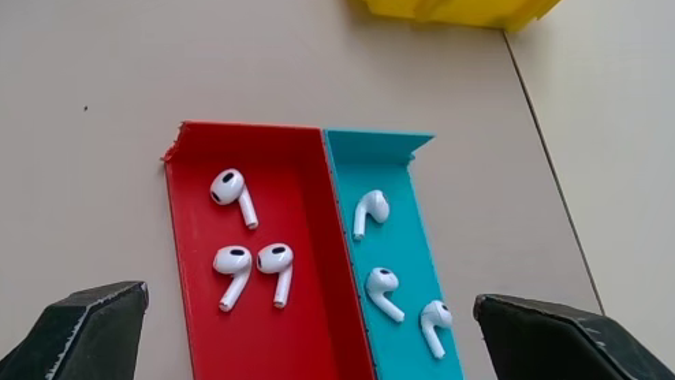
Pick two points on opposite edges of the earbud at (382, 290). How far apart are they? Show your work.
Physical size ≈ 2.5 cm
Edge pixels: (379, 267), (387, 315)
Size in pixels = √((387 - 379)² + (315 - 267)²) = 49 px
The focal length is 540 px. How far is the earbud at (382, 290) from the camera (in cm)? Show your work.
Depth = focal length · physical size / size in pixels = 540 · 2.5 / 49 = 27.6 cm
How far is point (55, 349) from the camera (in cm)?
6.8
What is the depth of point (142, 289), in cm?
10.3
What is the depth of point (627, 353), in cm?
6.8
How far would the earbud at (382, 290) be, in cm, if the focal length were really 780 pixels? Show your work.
Depth = focal length · physical size / size in pixels = 780 · 2.5 / 49 = 39.8 cm
